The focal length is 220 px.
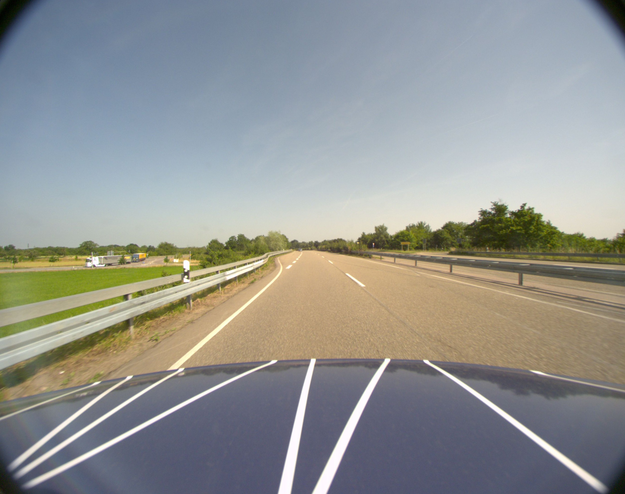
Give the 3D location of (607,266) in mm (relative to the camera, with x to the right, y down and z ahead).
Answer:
(20815, 1218, 15548)

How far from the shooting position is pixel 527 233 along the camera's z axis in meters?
29.5

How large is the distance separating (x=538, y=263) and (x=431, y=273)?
13.1m

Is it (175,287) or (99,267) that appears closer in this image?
(175,287)

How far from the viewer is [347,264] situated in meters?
19.4

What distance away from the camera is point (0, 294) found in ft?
115

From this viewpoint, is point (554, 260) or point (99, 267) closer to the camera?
point (554, 260)

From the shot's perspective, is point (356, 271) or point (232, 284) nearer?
point (232, 284)

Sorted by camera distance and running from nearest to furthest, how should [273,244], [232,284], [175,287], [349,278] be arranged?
[175,287] → [232,284] → [349,278] → [273,244]

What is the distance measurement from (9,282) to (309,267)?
73.5 meters

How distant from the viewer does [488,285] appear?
27.9 feet

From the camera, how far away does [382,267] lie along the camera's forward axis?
15991 millimetres

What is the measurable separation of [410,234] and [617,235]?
37.1 meters

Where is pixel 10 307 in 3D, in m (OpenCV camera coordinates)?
(-36.31, 6.91, 26.23)

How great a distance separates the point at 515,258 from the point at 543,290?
785 inches

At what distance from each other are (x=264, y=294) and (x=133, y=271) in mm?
82687

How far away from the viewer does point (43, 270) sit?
224ft

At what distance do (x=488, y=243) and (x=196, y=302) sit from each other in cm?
4315

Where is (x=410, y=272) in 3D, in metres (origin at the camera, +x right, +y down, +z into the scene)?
(5.42, 1.33, 12.36)

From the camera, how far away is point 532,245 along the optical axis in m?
29.4

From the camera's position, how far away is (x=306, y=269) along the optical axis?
1615 cm

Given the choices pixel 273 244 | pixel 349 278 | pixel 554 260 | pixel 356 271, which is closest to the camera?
pixel 349 278

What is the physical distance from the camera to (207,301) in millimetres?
7366
